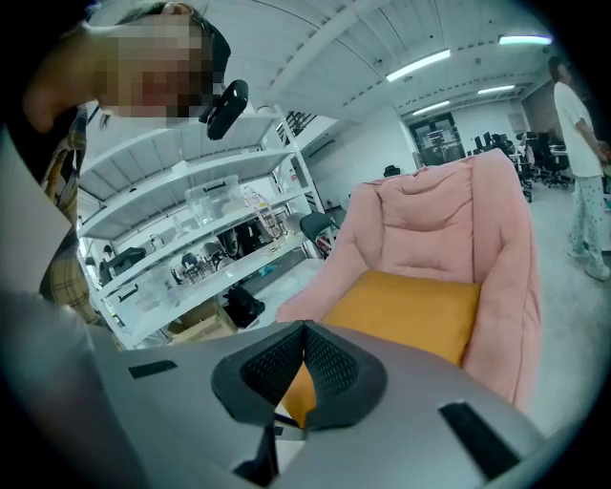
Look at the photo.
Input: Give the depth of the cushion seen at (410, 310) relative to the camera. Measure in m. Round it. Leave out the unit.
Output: 0.3
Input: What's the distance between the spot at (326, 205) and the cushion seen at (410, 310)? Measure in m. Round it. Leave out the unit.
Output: 5.5
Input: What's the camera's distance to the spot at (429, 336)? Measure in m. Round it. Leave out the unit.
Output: 0.2
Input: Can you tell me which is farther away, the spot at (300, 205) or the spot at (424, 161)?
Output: spot at (424, 161)
